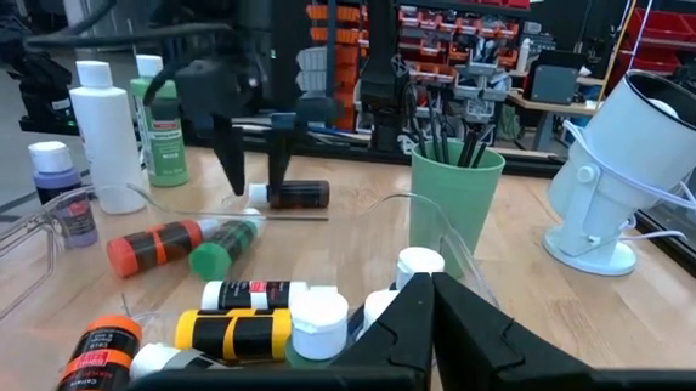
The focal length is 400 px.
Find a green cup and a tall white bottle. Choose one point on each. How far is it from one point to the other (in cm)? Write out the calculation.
Green cup: pixel (457, 187), depth ~ 33.6 cm
Tall white bottle: pixel (101, 102), depth ~ 39.6 cm
Difference in the image plane ~ 36.1 cm
Depth difference = 39.6 - 33.6 = 6.0 cm
Total distance = sqrt(difference in the image plane**2 + depth difference**2) = sqrt(36.1**2 + 6.0**2) = 36.6 cm
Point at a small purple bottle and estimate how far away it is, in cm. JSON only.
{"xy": [57, 177], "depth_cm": 35.1}
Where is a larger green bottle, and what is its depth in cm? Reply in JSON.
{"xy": [160, 131], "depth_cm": 49.2}
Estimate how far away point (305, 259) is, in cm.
40.3
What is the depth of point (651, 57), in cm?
330.0
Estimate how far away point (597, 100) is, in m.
2.166
